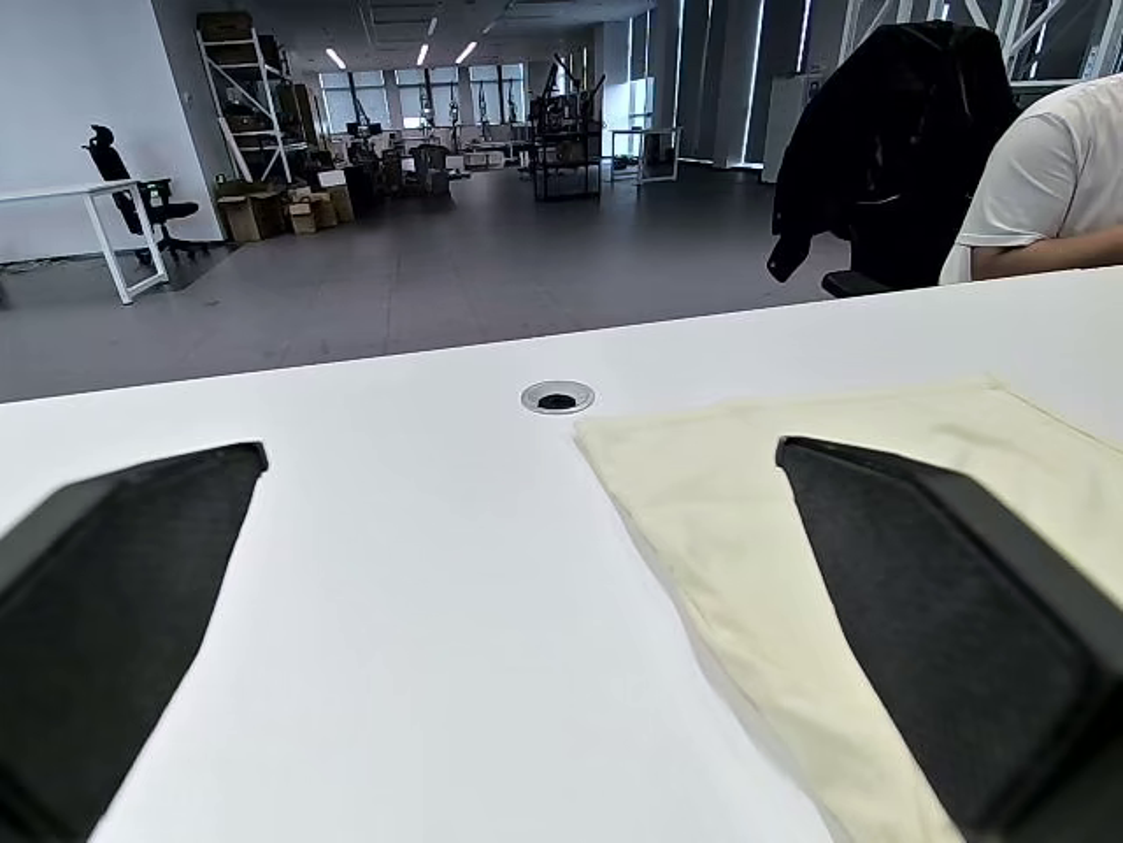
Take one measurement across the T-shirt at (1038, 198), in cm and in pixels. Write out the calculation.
Actual size ≈ 22.2 cm
Edges: (1012, 127), (1053, 237)
Size in pixels = √((1053 - 1012)² + (237 - 127)²) = 117 px
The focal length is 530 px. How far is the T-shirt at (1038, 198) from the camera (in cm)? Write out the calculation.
Distance = focal length · actual size / size in pixels = 530 · 22.2 / 117 = 100.6 cm
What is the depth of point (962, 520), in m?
0.059
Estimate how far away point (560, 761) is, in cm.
19.7
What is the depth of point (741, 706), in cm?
21.3
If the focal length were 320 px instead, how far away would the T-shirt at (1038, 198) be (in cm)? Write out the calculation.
Distance = focal length · actual size / size in pixels = 320 · 22.2 / 117 = 60.7 cm
